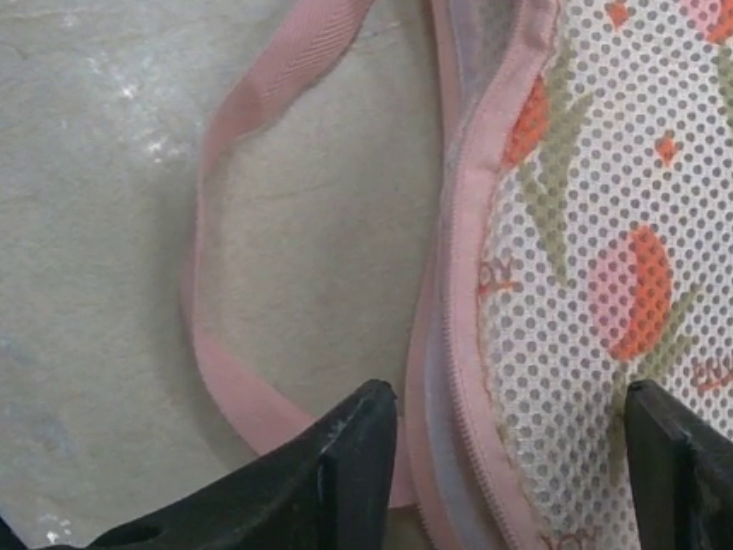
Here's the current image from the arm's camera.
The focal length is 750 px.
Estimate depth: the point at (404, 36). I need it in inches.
8.1 in.
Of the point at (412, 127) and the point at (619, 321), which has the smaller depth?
The point at (619, 321).
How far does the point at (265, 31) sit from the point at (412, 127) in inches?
1.7 in.
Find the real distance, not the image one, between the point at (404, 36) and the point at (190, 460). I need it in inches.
4.8 in.
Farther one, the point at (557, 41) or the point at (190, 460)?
The point at (190, 460).
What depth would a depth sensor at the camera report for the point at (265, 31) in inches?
7.8 in.
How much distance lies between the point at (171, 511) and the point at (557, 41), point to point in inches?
4.7 in.
